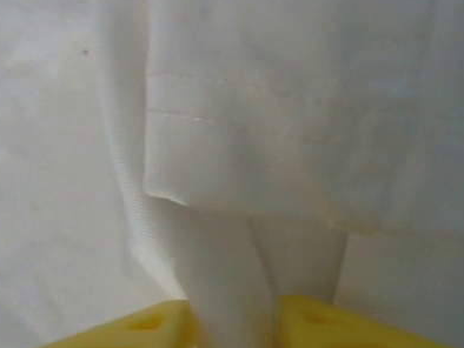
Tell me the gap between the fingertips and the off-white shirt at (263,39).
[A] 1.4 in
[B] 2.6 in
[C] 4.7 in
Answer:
[B]
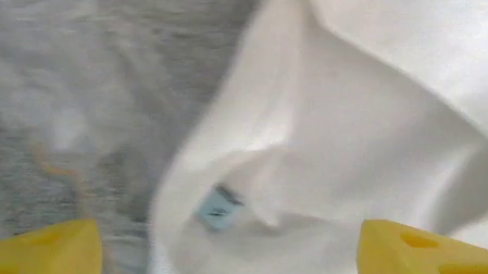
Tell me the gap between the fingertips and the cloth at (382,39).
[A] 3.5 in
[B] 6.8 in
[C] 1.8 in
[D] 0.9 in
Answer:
[A]
